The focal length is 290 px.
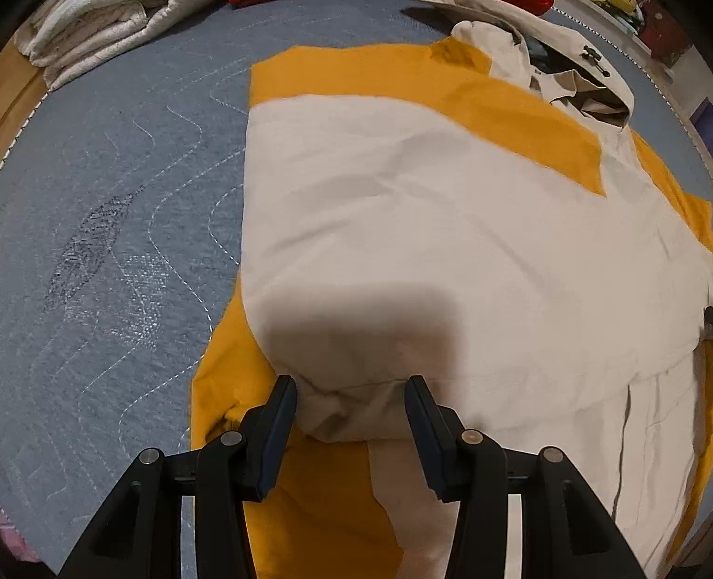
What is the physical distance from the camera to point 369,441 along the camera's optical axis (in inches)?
4.82

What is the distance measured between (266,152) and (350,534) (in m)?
0.212

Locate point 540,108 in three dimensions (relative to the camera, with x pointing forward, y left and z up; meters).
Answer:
(0.156, -0.142, 0.143)

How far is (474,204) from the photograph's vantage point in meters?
0.151

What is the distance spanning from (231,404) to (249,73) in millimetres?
290

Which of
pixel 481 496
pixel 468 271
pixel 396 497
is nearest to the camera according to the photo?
pixel 481 496

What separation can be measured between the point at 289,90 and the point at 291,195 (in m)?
0.091

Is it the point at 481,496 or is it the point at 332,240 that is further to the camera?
the point at 332,240

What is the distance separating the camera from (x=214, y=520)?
42mm

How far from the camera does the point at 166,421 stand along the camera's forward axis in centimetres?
13.2

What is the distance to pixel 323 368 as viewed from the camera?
0.399 ft

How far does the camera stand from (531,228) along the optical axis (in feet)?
0.501

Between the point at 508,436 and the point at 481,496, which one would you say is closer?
the point at 481,496

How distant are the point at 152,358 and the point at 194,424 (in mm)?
63

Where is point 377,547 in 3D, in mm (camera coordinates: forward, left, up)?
(103, -12, -132)

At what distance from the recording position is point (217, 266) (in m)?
0.157

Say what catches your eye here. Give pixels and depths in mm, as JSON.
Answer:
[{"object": "coat", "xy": [444, 232], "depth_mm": 144}]

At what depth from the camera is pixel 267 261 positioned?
0.125 metres
